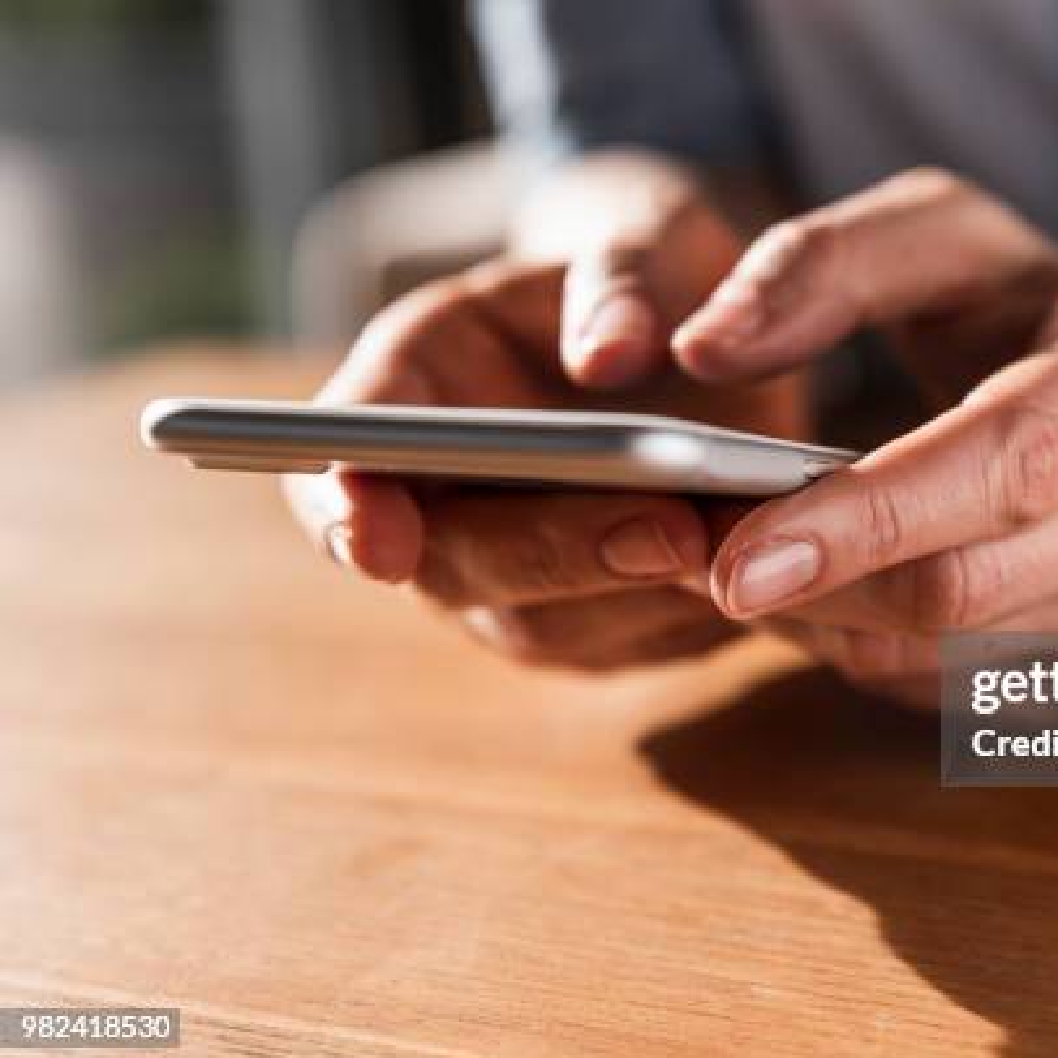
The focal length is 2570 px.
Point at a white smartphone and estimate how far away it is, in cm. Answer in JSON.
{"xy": [486, 446], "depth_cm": 44.1}
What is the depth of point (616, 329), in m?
0.57
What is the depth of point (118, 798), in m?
0.57
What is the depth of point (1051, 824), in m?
0.54
